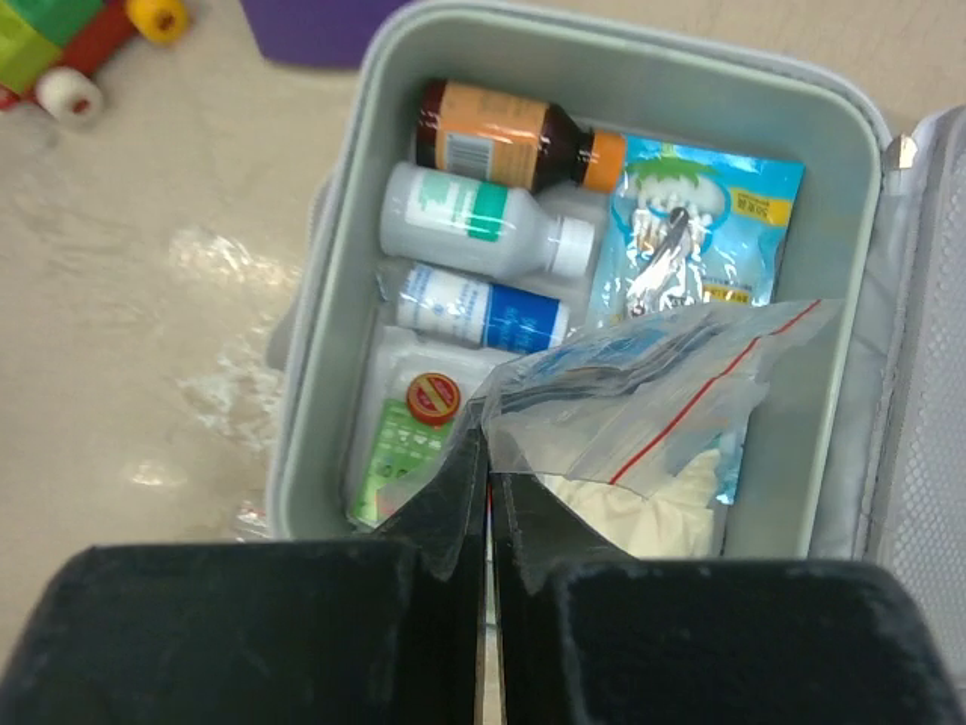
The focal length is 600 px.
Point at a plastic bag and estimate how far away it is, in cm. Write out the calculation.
Pixel: (699, 215)
Edges: (609, 230), (777, 257)
Span in the image = sqrt((777 - 609)^2 + (257 - 230)^2) = 170 px
Physical span: about 8.5 cm
Depth = focal length * physical span / span in the image = 600 * 8.5 / 170 = 30.0 cm
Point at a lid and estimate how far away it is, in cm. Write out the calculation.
Pixel: (433, 393)
Edges: (433, 373), (433, 425)
Span in the image = 425 - 373 = 52 px
Physical span: about 2.5 cm
Depth = focal length * physical span / span in the image = 600 * 2.5 / 52 = 28.8 cm
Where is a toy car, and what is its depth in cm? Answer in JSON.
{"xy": [55, 41], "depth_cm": 29.1}
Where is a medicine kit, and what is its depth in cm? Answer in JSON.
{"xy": [847, 449], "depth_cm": 23.7}
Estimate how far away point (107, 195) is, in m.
0.324
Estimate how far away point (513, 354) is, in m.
0.298
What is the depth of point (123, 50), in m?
0.326
